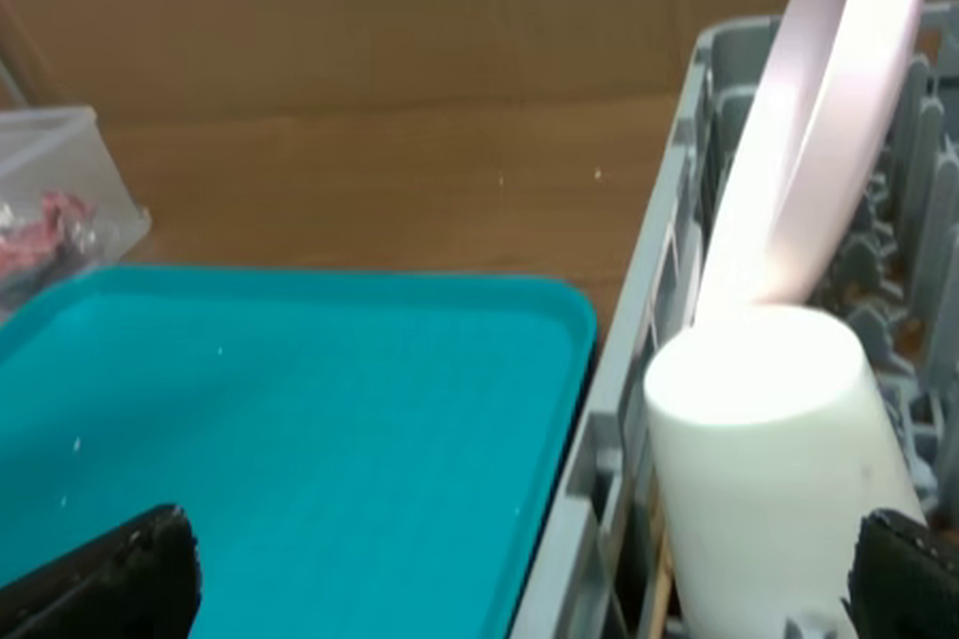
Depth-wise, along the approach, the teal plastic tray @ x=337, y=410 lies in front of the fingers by 232mm.
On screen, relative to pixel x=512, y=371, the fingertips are lower.
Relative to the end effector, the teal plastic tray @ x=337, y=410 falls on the left.
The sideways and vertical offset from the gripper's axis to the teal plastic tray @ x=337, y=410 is 98mm left and 135mm down.
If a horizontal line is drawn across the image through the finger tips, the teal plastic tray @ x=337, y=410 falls above it.
